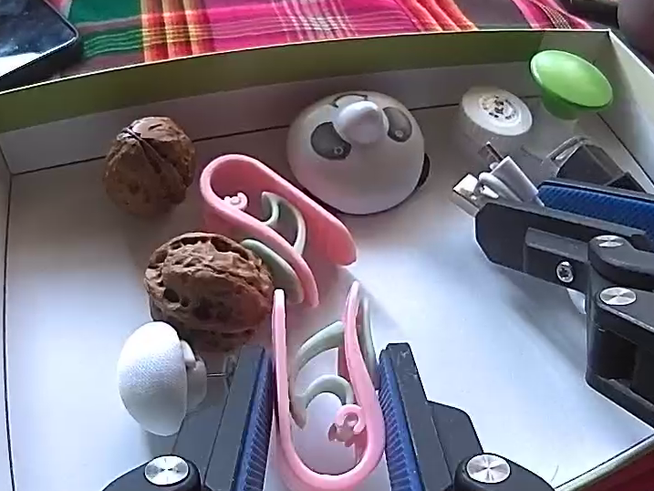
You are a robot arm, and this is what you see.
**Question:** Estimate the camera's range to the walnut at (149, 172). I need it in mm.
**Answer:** 147 mm

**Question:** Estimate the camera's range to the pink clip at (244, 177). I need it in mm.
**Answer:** 159 mm

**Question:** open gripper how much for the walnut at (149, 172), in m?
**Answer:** 0.025 m

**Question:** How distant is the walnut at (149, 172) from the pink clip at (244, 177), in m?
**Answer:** 0.027 m

